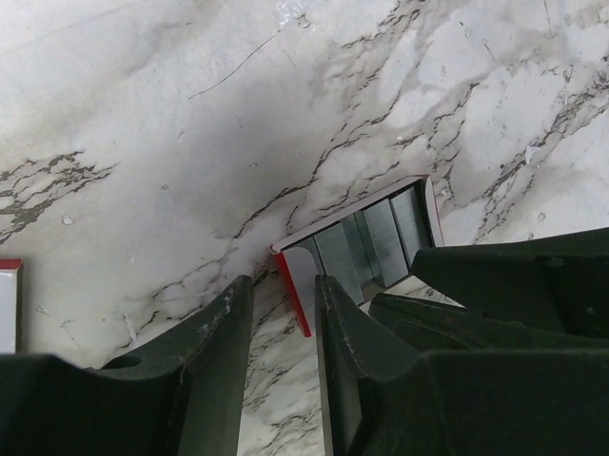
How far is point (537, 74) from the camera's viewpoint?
19.2cm

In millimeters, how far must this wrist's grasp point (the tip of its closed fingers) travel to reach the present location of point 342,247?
26

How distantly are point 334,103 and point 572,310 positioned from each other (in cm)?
10.2

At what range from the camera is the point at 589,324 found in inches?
4.61

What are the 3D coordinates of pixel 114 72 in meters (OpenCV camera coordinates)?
(-0.055, -0.045, 0.120)

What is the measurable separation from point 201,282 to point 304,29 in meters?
0.094

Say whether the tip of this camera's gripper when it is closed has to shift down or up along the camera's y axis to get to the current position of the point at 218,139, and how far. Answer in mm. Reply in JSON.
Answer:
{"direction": "up", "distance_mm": 50}

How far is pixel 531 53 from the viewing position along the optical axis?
187 millimetres

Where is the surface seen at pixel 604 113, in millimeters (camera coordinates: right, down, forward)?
(162, -62, 220)

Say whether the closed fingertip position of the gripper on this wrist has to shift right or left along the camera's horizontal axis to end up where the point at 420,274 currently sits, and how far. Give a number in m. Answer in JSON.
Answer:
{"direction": "right", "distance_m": 0.052}

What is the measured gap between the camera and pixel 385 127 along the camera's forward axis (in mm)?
163

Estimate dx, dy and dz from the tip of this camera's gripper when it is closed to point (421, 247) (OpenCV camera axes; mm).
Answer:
(56, -12, 24)

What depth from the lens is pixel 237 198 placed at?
0.144m

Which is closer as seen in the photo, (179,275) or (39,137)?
(39,137)

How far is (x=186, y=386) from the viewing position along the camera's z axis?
0.061 meters

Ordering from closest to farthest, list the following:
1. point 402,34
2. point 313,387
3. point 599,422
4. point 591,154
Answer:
point 599,422
point 402,34
point 313,387
point 591,154

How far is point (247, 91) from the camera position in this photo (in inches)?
5.40

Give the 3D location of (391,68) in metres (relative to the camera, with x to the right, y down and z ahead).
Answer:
(0.033, -0.061, 0.158)

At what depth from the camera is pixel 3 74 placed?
0.109 meters

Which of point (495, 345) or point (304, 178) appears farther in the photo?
point (304, 178)

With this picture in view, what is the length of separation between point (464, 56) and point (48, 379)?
184mm

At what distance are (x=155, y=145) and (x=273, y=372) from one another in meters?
0.099

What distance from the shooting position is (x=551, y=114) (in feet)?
0.664

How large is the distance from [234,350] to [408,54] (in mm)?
127

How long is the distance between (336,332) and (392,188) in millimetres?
88

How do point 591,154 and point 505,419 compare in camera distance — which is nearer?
point 505,419

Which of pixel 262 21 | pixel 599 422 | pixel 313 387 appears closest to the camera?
pixel 599 422
